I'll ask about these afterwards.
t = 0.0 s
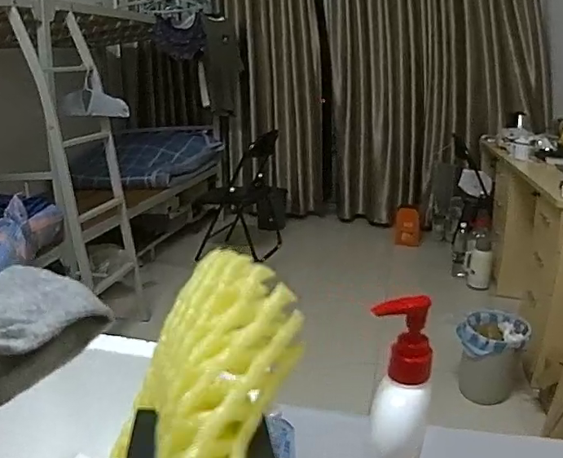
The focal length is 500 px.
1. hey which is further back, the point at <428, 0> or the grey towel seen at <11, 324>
the point at <428, 0>
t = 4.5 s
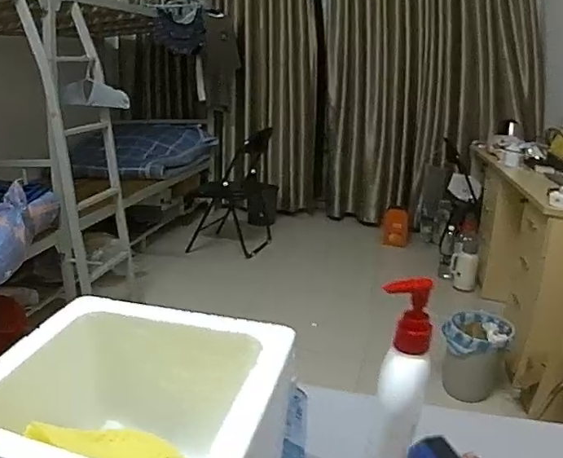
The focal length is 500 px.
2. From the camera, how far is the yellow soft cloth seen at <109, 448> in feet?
approx. 0.9 feet
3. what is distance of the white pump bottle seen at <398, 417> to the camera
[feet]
approx. 1.1 feet
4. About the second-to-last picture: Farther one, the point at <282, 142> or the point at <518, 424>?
the point at <282, 142>
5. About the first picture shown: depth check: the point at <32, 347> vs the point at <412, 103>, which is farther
the point at <412, 103>
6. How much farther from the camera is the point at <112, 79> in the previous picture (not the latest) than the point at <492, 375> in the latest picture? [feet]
6.7 feet
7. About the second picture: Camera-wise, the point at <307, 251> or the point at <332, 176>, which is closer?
the point at <307, 251>
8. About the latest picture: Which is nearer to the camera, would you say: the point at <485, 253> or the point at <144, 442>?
the point at <144, 442>
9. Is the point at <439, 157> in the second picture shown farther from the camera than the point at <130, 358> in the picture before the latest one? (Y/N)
Y
